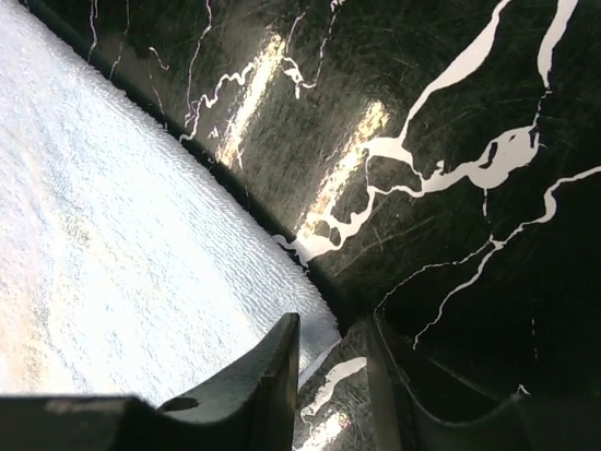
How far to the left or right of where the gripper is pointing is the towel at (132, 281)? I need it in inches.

Left 3.9 inches

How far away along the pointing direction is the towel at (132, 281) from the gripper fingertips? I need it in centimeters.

About 4.8 centimeters

